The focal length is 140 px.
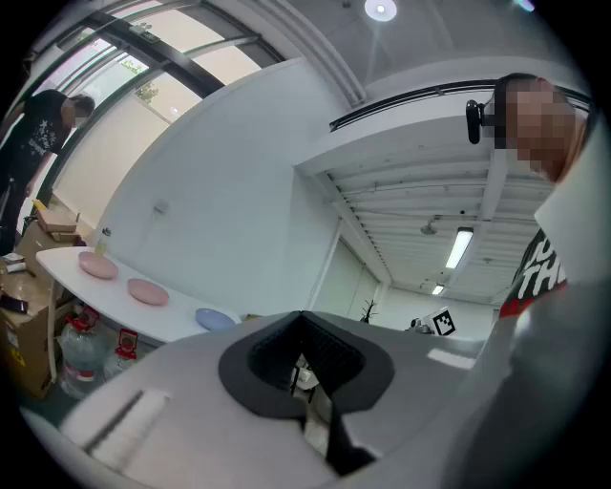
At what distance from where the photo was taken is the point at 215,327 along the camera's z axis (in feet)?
2.195

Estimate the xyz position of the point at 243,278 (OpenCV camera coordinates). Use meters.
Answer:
(-0.572, 0.347, 1.283)

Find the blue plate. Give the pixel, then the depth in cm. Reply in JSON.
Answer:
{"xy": [215, 318], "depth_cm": 75.0}

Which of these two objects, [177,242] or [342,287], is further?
[342,287]

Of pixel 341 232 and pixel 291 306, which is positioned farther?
pixel 341 232

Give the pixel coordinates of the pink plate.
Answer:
[98, 267]

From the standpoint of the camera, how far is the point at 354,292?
3368mm

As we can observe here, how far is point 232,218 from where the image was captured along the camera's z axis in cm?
118.1

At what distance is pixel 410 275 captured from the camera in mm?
3895

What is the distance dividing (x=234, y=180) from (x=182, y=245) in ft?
2.313

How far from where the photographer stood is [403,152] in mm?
1180

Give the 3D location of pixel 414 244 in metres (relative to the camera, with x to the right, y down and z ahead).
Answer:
(2.217, 0.043, 2.479)

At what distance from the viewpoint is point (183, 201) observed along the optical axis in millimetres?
891

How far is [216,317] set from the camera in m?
0.760

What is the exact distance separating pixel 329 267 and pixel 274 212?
1501mm

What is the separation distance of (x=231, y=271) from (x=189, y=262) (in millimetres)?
367

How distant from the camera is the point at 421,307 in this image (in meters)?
3.893

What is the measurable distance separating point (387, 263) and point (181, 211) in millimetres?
4502

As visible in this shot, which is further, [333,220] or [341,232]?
[341,232]
